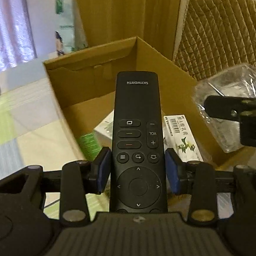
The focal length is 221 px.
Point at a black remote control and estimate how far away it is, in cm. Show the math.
Position in the image: (137, 134)
Opposite edges: (112, 141), (162, 141)
Apparent size = 162 - 112 = 50 px
Actual size ≈ 3.6 cm
Depth = focal length · actual size / apparent size = 221 · 3.6 / 50 = 15.9 cm
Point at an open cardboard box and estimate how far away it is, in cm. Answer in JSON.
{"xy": [96, 75], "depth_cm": 46.4}
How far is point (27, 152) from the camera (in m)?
0.377
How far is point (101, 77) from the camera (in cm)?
47.4
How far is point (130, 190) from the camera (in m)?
0.132
